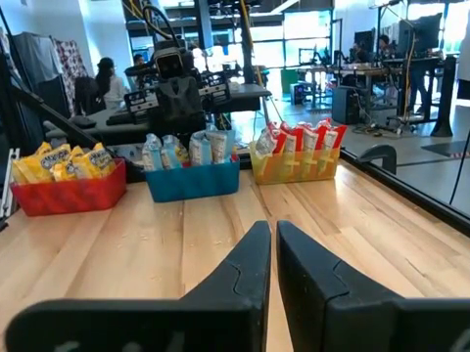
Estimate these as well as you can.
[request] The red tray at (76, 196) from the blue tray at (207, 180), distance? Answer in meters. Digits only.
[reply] 0.241
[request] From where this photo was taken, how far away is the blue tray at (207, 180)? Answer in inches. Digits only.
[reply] 24.0
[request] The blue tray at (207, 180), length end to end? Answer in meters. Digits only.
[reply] 0.168
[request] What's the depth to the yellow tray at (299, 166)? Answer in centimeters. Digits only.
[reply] 64.8
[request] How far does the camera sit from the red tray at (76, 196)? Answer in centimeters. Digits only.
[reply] 58.5
